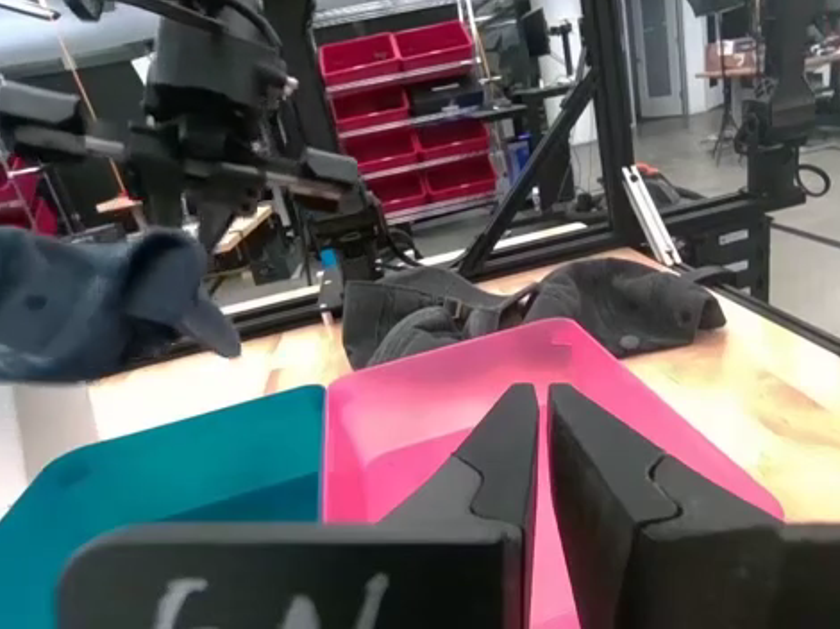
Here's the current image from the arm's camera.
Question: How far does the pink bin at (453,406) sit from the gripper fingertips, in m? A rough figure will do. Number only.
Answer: 0.35

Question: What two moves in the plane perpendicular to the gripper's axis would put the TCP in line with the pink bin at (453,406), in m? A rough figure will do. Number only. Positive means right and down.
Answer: (-0.04, 0.17)

